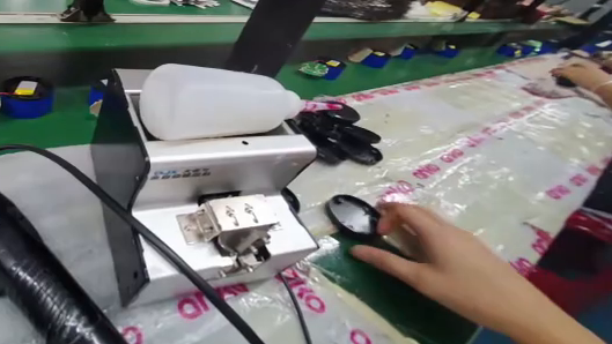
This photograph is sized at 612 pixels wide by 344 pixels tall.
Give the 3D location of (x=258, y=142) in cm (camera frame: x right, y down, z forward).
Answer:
(-2.9, -2.3, 25.4)

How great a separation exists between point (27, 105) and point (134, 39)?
31.7 cm

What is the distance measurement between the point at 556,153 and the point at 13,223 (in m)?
0.91

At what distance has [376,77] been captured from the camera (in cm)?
100.3

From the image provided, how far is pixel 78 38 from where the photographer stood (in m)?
0.49

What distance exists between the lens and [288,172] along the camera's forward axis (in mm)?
296

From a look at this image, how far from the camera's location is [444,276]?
384 millimetres

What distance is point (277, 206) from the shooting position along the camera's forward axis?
0.31 meters

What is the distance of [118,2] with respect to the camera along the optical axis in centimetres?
71.0

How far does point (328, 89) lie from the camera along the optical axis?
846 mm

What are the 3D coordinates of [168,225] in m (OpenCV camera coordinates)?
(-0.087, 0.050, 0.248)

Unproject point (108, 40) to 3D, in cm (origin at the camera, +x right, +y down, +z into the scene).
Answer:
(-31.6, -28.2, 51.6)

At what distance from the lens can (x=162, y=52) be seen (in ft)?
1.84

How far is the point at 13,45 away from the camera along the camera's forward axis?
405mm

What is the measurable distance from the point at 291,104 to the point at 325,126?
0.982 ft
